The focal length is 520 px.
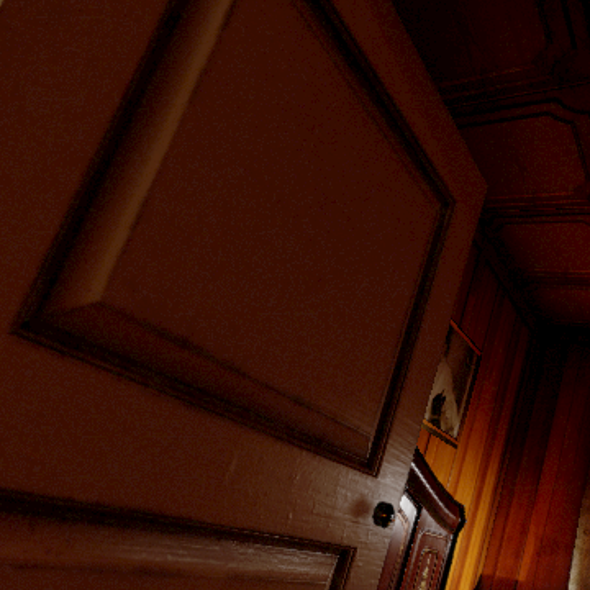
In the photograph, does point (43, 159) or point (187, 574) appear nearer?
point (43, 159)

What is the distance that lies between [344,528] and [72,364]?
2.27ft

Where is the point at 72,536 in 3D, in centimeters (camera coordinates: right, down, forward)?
(-27, 29, 61)

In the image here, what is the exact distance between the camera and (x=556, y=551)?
11.4ft

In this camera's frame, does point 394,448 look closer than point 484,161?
Yes

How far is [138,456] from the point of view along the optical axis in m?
0.66

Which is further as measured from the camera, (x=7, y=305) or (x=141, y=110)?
(x=141, y=110)

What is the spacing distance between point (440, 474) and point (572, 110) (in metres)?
2.00

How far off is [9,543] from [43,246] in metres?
0.32

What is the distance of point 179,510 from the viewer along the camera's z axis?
2.35ft

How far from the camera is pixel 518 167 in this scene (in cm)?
261

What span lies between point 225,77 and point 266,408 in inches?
19.8

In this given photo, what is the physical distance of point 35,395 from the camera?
0.56m

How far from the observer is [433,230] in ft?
4.11

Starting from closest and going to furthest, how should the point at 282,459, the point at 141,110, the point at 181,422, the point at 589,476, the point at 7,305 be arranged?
the point at 7,305 < the point at 141,110 < the point at 181,422 < the point at 282,459 < the point at 589,476

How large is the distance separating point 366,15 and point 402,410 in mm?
800

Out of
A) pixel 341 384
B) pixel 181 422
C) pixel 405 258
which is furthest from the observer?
pixel 405 258

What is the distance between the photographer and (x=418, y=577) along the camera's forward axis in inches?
67.6

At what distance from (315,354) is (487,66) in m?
1.71

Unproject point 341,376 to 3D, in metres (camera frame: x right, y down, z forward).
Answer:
(0.09, 0.16, 0.99)

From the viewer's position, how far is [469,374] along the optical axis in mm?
3203

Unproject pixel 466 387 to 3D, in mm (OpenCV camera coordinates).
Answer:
(1051, 579, 3180)

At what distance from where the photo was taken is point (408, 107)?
1118mm
